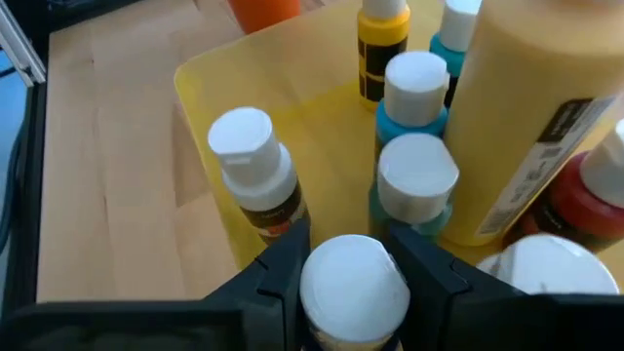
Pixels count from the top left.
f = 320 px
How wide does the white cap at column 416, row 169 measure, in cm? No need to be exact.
Around 3 centimeters across.

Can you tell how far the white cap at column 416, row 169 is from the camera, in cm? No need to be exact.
Close to 11 centimeters.

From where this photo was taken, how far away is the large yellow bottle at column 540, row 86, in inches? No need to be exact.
Approximately 3 inches.

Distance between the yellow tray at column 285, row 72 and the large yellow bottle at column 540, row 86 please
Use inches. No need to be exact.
Just about 8 inches.

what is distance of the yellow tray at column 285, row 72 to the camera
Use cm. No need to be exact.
Maybe 25 centimeters.

